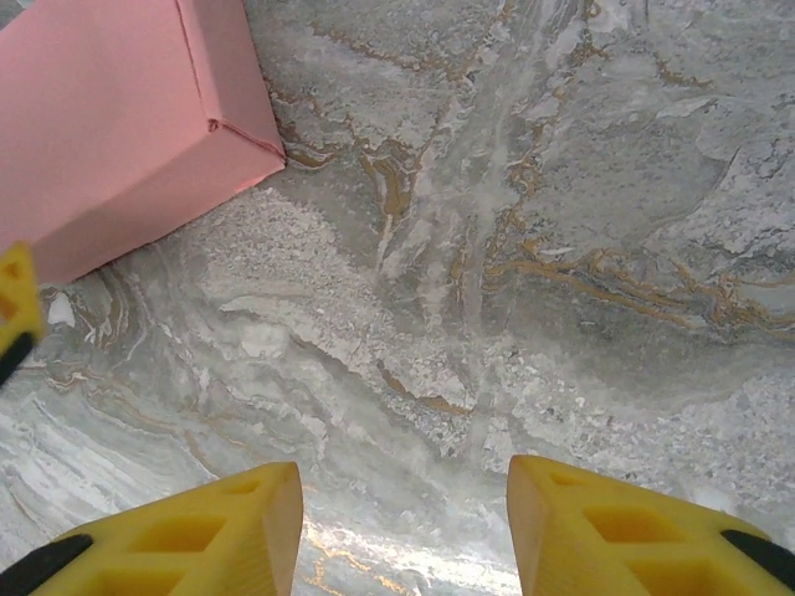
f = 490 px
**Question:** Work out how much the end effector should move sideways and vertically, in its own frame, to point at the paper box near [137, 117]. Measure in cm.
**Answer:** left: 9.9 centimeters / up: 5.6 centimeters

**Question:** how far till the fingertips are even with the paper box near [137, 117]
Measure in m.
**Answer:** about 0.124 meters

